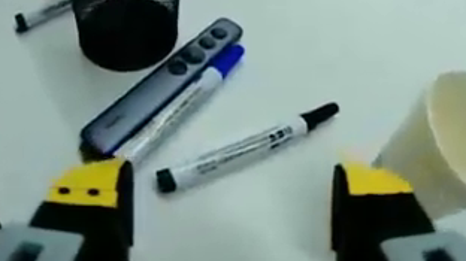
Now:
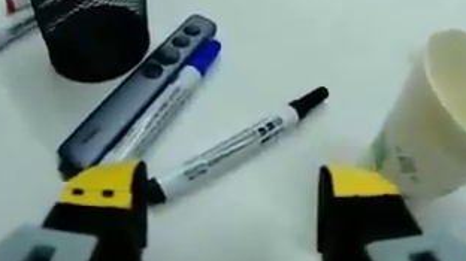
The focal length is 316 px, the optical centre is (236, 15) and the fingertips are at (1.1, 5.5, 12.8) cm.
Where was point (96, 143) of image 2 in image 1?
[117, 130]
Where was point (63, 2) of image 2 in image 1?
out of view
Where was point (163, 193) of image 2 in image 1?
[175, 183]
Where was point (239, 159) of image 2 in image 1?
[248, 161]
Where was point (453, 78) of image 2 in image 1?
[451, 120]
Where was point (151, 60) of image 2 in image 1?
[177, 57]
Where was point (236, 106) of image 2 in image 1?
[252, 110]
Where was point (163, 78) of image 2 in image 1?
[187, 76]
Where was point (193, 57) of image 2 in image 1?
[217, 59]
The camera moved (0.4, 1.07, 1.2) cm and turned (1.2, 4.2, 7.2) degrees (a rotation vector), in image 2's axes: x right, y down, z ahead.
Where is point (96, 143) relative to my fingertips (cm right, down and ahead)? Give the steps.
In image 1: (117, 130)
Lens distortion: too large to triangulate
Estimated depth ≈ 15.1 cm
Right of the camera ≈ -7.7 cm
Down from the camera ≈ 7.1 cm
Offset = (right, down, depth) - fingertips = (-7.7, 7.1, 15.1) - (1.1, 5.5, 12.8) = (-8.8, 1.6, 2.3) cm
Between the fingers? no
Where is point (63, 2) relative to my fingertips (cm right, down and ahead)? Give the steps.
In image 1: out of view, so can't triangulate
Estimated depth ≈ 15.5 cm
Right of the camera ≈ -9.6 cm
Down from the camera ≈ -0.8 cm
Offset = (right, down, depth) - fingertips = (-9.6, -0.8, 15.5) - (1.1, 5.5, 12.8) = (-10.7, -6.3, 2.7) cm
Between the fingers? no
